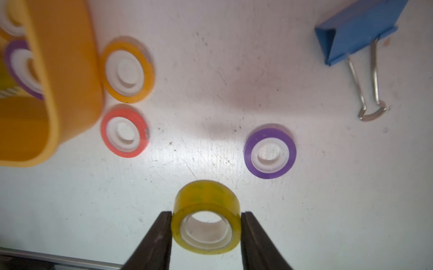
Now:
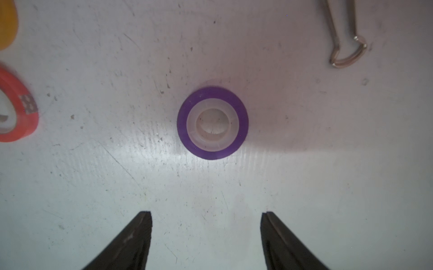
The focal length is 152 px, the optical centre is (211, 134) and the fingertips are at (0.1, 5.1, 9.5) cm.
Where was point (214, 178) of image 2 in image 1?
[263, 192]
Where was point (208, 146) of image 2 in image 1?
[263, 169]
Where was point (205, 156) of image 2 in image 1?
[260, 176]
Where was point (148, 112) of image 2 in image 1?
[223, 143]
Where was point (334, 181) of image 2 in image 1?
[360, 202]
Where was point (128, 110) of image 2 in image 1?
[209, 141]
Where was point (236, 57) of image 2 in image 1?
[290, 111]
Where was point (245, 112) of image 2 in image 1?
[294, 147]
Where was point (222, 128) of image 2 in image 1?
[274, 156]
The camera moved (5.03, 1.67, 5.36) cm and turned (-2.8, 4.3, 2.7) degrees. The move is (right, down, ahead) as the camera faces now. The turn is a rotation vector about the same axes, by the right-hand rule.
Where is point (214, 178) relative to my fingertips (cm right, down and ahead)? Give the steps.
Same point in image 1: (263, 192)
Lens distortion: small
Without the rotation = (263, 192) rotated by (2.8, -4.3, -2.7) degrees = (252, 180)
Parallax in x = 252 - 214 = 38 px
Pixels from centre = 252 - 211 = 41 px
Depth = (focal length * move right - pixels from centre * move ahead) / parallax = (152 * 5.03 - 41 * 5.36) / 38 = (764.56 - 219.76) / 38 = 544.8 / 38 = 14.3 cm
Right of the camera: about 0.3 cm
Down from the camera: about 3.8 cm
From the fingertips = (right, down, depth) - fingertips = (0.3, 3.8, 14.3) - (0.1, 5.1, 9.5) = (0.2, -1.3, 4.8) cm
Would the fingertips close on that exact spot? no
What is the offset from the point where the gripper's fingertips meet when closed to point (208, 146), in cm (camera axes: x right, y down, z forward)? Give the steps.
Same point in image 1: (263, 169)
Lens distortion: small
Without the rotation = (263, 169) rotated by (2.8, -4.3, -2.7) degrees = (251, 158)
Parallax in x = 251 - 208 = 43 px
Pixels from centre = 251 - 211 = 40 px
Depth = (focal length * move right - pixels from centre * move ahead) / parallax = (152 * 5.03 - 40 * 5.36) / 43 = (764.56 - 214.4) / 43 = 550.16 / 43 = 12.8 cm
Right of the camera = (x - centre x) * depth / focal length = (208 - 211) * 12.8 / 152 = -0.3 cm
Down from the camera = (y - centre y) * depth / focal length = (146 - 134) * 12.8 / 152 = 1.0 cm
From the fingertips = (right, down, depth) - fingertips = (-0.3, 1.0, 12.8) - (0.1, 5.1, 9.5) = (-0.4, -4.1, 3.3) cm
Would the fingertips close on that exact spot? no
